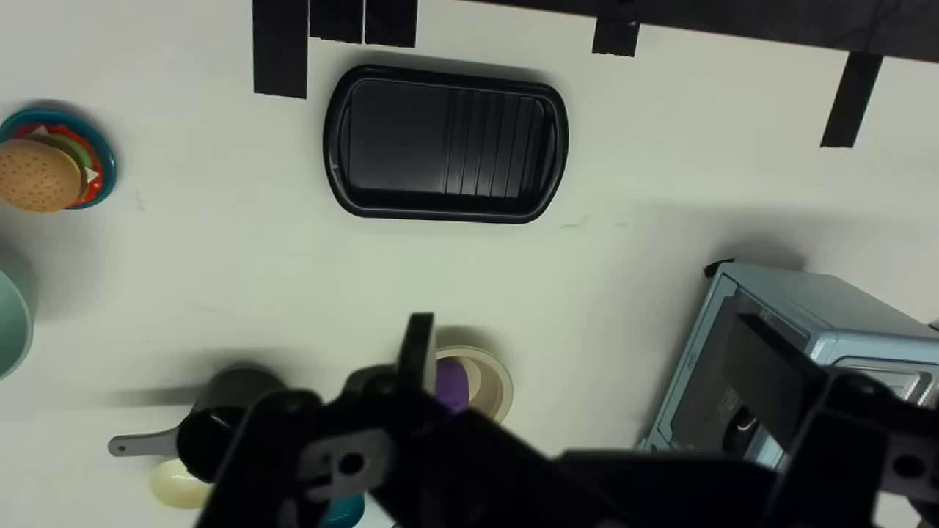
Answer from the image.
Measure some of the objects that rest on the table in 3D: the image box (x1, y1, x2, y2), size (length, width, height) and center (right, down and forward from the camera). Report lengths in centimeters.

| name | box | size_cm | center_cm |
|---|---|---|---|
| black baking pan | [324, 65, 569, 224] | [25.0, 15.0, 2.5] | [-2.3, -12.3, 57.4] |

